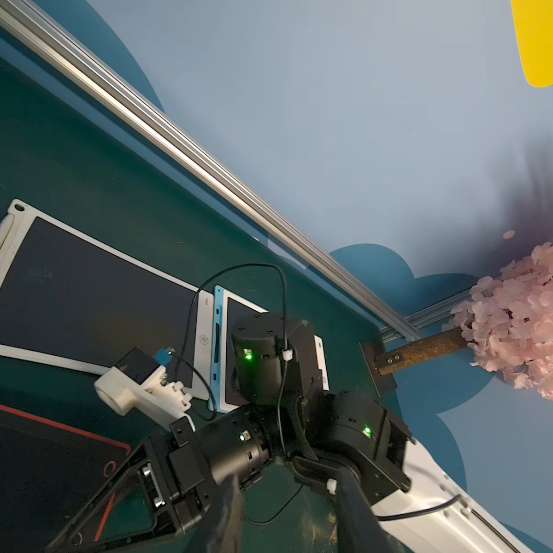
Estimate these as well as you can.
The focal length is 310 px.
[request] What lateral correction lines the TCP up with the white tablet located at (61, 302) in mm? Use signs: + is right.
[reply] -227
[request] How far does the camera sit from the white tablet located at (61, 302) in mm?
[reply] 309
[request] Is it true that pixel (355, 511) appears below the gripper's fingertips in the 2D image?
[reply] yes
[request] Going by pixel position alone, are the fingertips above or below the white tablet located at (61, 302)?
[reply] below
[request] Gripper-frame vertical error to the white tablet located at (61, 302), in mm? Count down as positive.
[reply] 58
